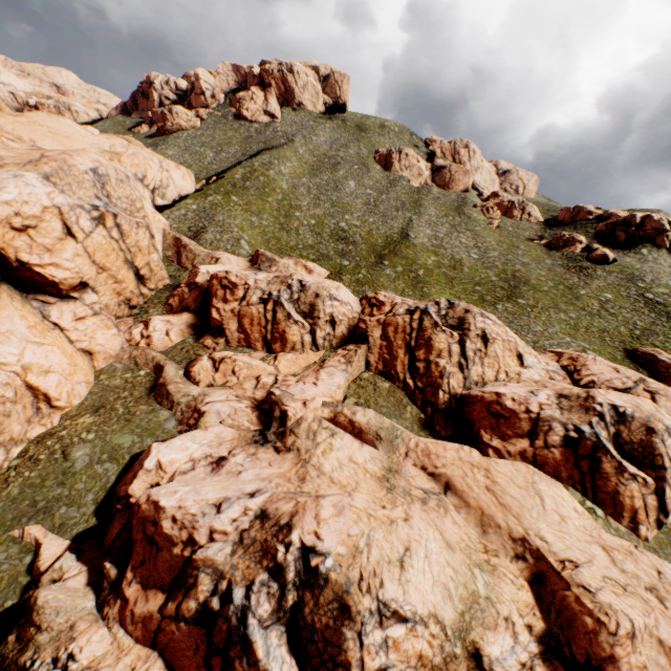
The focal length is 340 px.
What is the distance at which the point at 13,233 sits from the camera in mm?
27812

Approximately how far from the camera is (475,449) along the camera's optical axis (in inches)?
1101

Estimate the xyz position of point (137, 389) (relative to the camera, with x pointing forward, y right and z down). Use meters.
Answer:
(30.73, -18.10, 4.95)

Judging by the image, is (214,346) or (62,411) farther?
(214,346)

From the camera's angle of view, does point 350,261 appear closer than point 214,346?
No

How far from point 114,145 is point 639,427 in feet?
229

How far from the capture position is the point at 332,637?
45.3 ft

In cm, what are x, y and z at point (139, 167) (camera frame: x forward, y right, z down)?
(5022, -2927, -2519)

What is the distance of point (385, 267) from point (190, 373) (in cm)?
3395

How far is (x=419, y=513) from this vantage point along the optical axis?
19938 mm

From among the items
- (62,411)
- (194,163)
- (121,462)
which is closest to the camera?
(121,462)

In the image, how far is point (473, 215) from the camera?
71188 mm

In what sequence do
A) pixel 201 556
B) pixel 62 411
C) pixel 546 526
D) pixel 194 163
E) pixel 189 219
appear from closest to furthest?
1. pixel 201 556
2. pixel 546 526
3. pixel 62 411
4. pixel 189 219
5. pixel 194 163

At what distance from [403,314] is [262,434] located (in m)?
19.5

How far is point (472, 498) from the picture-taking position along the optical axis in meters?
22.7

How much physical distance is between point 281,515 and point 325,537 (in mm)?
2525

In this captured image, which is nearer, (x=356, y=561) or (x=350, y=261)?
(x=356, y=561)

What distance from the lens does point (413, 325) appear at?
35.3 meters

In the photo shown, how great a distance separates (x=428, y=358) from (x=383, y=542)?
19732mm

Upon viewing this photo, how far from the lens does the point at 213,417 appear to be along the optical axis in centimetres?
2709

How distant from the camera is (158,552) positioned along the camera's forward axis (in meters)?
17.1

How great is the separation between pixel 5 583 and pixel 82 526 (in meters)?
3.77

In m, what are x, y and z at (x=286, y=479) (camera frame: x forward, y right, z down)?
(21.36, -3.10, 9.18)
